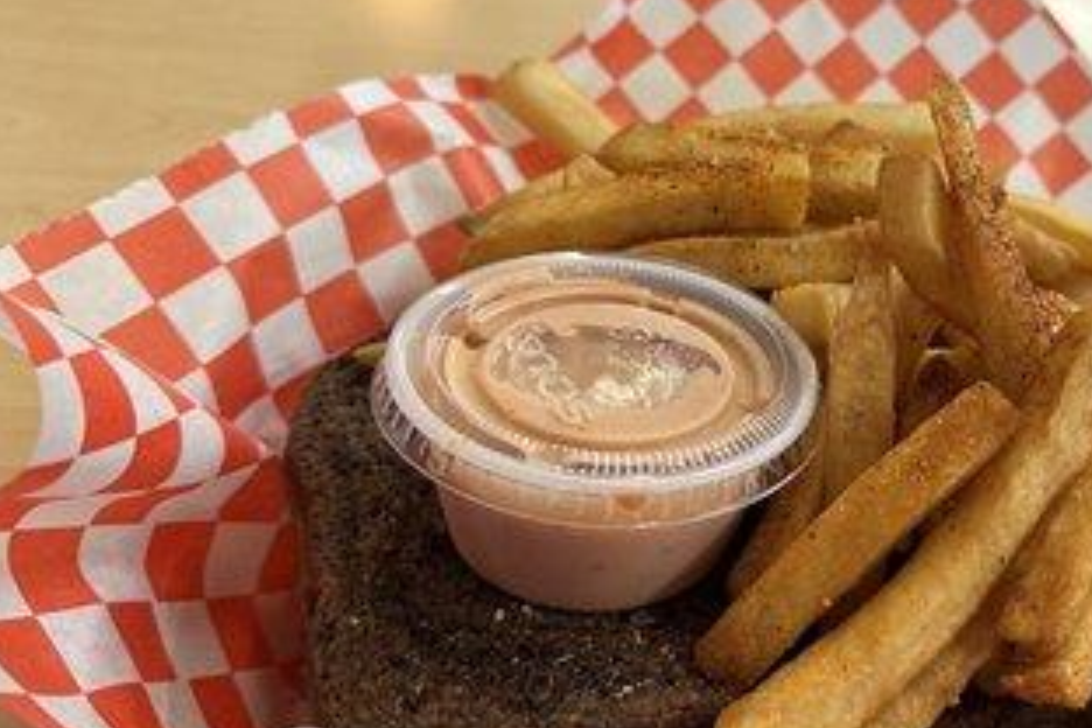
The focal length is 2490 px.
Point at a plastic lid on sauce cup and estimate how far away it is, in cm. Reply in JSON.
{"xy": [593, 418], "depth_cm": 38.0}
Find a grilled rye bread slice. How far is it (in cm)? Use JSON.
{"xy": [565, 722], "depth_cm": 36.1}
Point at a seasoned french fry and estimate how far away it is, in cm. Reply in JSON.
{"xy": [911, 593], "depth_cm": 36.6}
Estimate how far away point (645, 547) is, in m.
0.375
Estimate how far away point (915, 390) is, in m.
0.414
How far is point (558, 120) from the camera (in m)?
0.463
